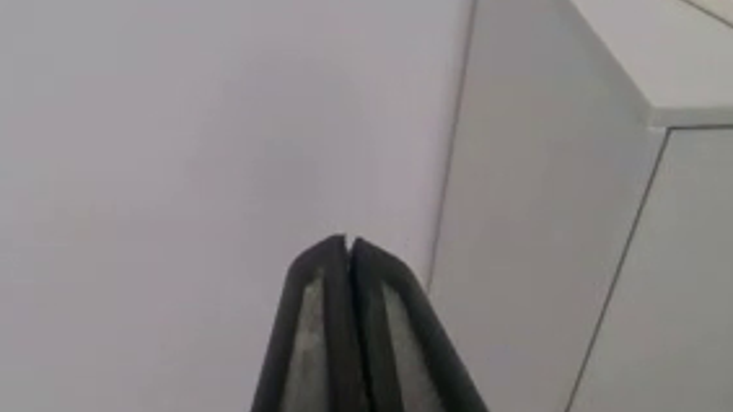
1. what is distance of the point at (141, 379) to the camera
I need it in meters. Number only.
0.91
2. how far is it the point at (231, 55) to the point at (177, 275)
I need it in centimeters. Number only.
24
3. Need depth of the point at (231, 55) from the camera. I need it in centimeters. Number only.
70
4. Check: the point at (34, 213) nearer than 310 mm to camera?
no
